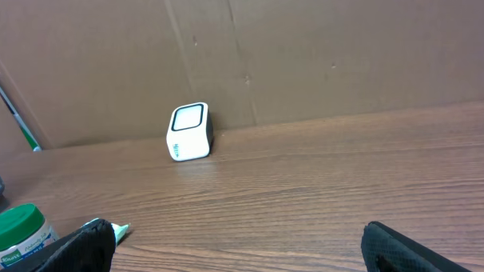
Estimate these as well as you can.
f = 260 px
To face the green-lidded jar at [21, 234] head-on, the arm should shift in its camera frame down.
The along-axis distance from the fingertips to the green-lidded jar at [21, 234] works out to seventeen centimetres.
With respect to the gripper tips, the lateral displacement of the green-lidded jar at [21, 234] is twenty-eight centimetres left.
